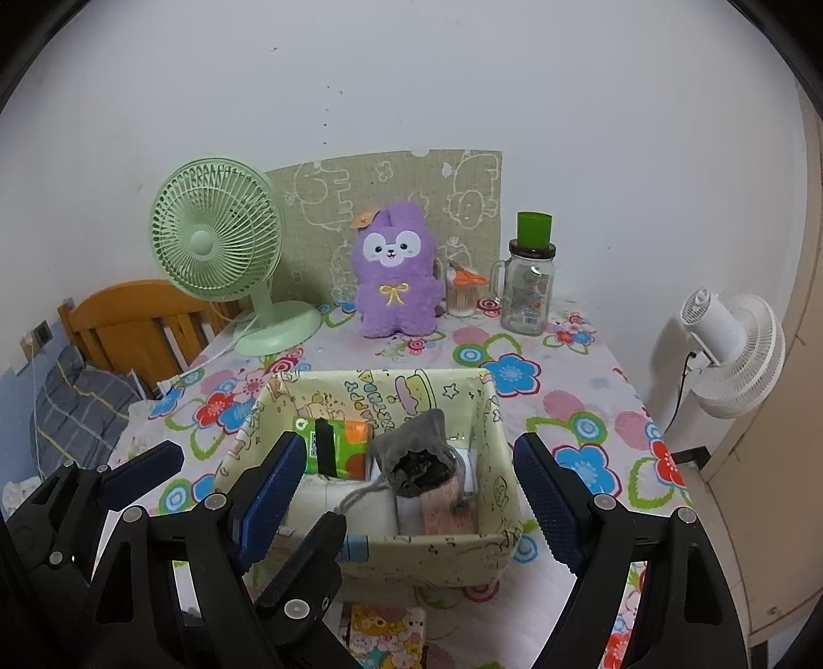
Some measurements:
In terms of real-world dimensions, which object is larger, the grey cloth pouch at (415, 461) or the purple plush toy? -> purple plush toy
Hey, the place where the pale yellow cartoon-print box at (384, 398) is: how would the grey cloth pouch at (415, 461) have to move to get there, in the camera's left/right, up/down and forward/back? (in millimetres) Count right and down and forward as positive. -> [-27, -42, 45]
In the image, should the pale yellow cartoon-print box at (384, 398) move up or down to reach the purple plush toy? -> up
Against the grey cloth pouch, is the purple plush toy nearer to or farther from the camera? Reply closer or farther. -> farther
